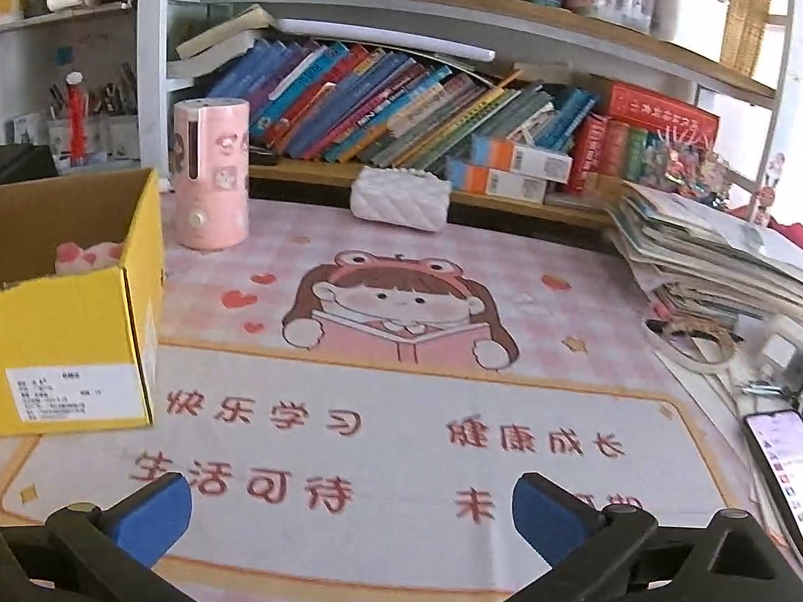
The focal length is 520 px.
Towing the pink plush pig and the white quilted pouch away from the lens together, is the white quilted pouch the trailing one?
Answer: No
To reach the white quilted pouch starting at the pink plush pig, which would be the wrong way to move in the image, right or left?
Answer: Left
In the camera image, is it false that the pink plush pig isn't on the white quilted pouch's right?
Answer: No
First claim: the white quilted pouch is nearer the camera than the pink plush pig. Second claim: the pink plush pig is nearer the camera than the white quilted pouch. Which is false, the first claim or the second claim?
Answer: The first claim
